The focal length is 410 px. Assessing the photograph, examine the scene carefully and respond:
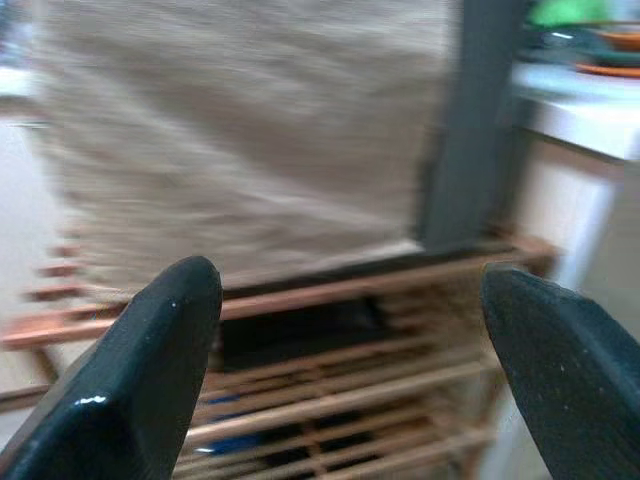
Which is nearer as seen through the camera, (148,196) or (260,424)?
(148,196)

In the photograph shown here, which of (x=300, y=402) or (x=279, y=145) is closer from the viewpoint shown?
(x=279, y=145)

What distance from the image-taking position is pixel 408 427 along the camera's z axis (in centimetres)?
81.7

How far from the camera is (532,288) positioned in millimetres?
81

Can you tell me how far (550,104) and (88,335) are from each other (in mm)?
579

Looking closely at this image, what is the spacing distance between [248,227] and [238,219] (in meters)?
0.01

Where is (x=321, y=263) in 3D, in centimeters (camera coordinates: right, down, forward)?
(-0.2, 2.5, 43.3)

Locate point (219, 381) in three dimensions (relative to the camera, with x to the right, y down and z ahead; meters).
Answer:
(-0.152, 0.207, 0.596)

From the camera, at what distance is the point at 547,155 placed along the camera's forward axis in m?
0.51

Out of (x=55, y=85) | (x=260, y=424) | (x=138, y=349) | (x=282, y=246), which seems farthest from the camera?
(x=260, y=424)

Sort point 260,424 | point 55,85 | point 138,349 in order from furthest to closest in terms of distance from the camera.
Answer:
1. point 260,424
2. point 55,85
3. point 138,349

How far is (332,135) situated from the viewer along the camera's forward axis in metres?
0.36

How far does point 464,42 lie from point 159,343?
37.4cm

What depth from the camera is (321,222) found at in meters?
0.41

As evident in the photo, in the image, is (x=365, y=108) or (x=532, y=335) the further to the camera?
(x=365, y=108)

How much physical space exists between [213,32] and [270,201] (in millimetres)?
146

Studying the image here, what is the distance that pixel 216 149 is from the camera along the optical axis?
1.123 feet

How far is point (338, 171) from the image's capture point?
38.5 cm

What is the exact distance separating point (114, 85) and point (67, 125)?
0.05 meters

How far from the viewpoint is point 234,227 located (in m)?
0.38

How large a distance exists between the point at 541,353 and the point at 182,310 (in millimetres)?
67

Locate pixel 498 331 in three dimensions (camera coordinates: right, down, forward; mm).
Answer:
(40, 21, 94)

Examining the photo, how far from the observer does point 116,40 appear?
0.939 ft
